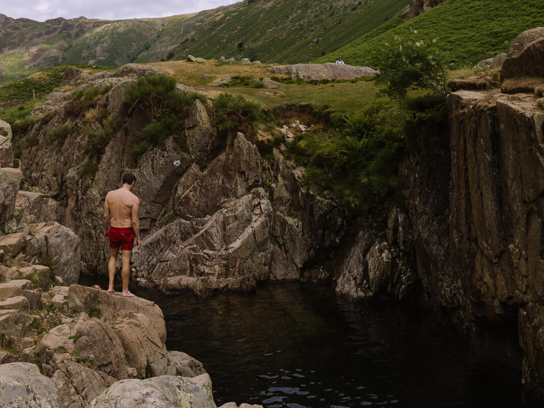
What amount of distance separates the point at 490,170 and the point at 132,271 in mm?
23736

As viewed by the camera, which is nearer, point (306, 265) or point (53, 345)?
point (53, 345)

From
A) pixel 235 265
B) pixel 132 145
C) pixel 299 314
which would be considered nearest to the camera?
pixel 299 314

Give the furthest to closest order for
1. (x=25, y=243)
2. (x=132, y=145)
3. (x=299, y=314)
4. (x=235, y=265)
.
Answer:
(x=132, y=145) > (x=235, y=265) > (x=299, y=314) > (x=25, y=243)

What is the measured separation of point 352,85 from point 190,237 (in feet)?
70.8

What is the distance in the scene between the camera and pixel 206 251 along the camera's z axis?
32.9m

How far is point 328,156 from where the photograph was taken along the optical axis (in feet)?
114

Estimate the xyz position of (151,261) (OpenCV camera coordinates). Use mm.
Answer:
(-7709, 3691, 34509)

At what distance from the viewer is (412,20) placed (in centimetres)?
7093

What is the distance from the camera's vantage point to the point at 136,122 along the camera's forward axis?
128 feet

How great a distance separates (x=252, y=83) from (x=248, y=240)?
21.7 m

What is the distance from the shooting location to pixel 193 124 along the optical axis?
37.4 m

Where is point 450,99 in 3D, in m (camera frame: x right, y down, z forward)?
(7.86, -4.58, 22.69)

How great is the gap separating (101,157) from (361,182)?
1961 centimetres

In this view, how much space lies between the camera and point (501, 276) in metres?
18.8

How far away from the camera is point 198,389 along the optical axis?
1179 cm

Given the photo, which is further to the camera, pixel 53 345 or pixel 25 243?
pixel 25 243

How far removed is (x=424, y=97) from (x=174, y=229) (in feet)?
58.0

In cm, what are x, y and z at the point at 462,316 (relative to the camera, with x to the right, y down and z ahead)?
(833, 491, 2273)

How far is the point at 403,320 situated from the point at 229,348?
28.0 ft

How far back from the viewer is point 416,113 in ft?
91.5

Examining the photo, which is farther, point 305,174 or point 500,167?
point 305,174

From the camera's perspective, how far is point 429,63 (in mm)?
25057
